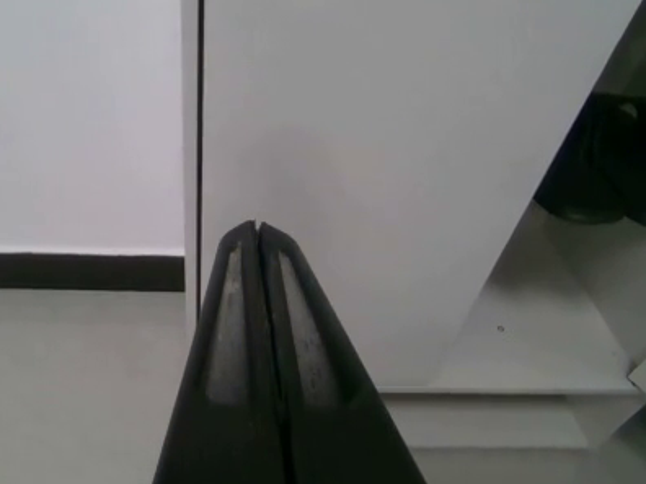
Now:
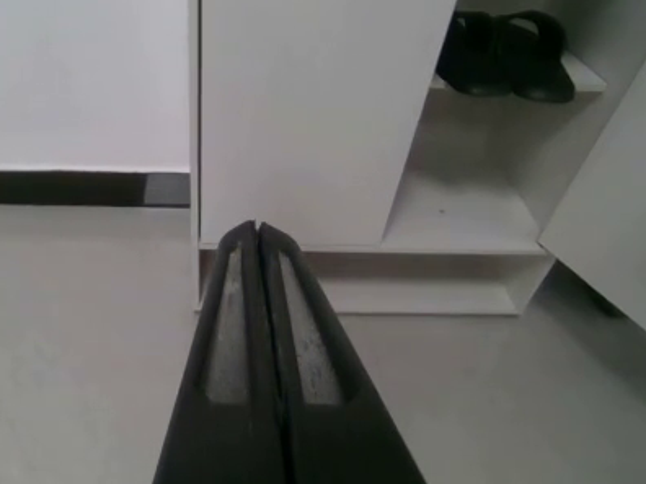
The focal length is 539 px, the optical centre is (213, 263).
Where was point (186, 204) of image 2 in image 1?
[182, 288]
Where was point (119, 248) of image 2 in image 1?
[101, 351]
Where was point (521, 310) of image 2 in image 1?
[595, 445]
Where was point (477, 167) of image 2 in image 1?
[538, 260]
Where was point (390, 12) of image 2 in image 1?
[480, 133]
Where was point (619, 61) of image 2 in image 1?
out of view
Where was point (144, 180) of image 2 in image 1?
[132, 263]
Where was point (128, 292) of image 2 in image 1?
[109, 415]
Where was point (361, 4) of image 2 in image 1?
[438, 123]
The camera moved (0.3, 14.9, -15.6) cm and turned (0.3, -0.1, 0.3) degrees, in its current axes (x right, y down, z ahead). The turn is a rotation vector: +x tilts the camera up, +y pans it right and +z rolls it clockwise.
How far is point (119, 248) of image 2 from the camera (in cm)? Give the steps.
Same point in image 1: (101, 351)
Lens distortion: small
Without the rotation = (101, 351) rotated by (-0.3, 0.1, -0.3) degrees = (102, 354)
Parallax in y = 354 - 248 = 106 px
Pixels from centre = 354 - 263 = 91 px
Depth = (focal length * move down - pixels from centre * move ahead) / parallax = (539 * 14.9 - 91 * (-15.6)) / 106 = (8031.1 - (-1419.6)) / 106 = 9450.7 / 106 = 89.2 cm
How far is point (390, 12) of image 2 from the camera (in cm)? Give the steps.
Same point in image 1: (480, 133)
Lens distortion: small
Without the rotation = (480, 133) rotated by (-0.3, 0.1, -0.3) degrees = (480, 134)
Parallax in y = 134 - 12 = 122 px
Pixels from centre = 134 - 263 = -129 px
Depth = (focal length * move down - pixels from centre * move ahead) / parallax = (539 * 14.9 - (-129) * (-15.6)) / 122 = (8031.1 - 2012.4) / 122 = 6018.7 / 122 = 49.3 cm
